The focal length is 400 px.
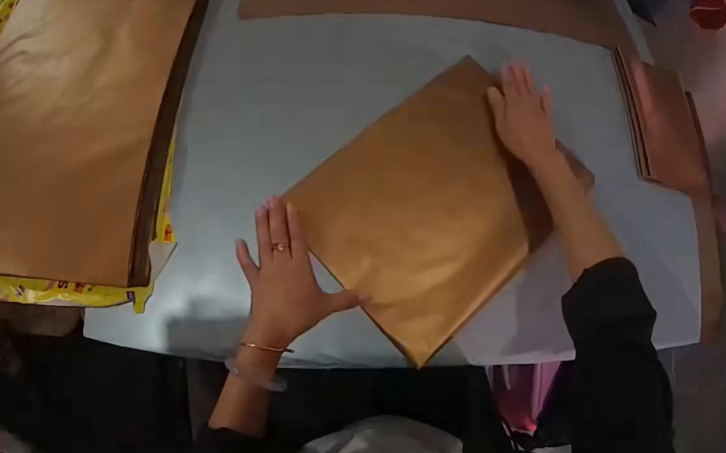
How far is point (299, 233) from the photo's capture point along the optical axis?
440mm

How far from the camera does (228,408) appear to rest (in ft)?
1.093

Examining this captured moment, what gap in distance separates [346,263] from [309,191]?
94mm

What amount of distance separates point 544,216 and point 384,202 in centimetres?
20.7

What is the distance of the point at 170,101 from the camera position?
47.3 centimetres

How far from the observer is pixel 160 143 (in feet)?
1.499

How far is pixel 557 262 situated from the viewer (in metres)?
0.462

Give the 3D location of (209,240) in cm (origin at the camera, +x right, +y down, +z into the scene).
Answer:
(-17.6, 1.4, 43.5)

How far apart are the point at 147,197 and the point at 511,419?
33.52 inches

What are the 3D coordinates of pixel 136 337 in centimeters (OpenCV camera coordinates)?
(-26.7, 12.7, 40.4)

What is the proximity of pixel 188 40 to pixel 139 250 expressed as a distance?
31.3 centimetres

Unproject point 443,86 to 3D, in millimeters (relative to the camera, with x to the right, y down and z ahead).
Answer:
(110, -190, 511)

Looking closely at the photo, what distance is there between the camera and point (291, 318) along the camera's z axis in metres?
0.376

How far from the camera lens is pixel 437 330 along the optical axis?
432mm

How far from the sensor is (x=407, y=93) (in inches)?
19.86

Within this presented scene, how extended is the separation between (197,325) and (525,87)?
1.701 ft

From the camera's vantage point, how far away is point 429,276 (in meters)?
0.440
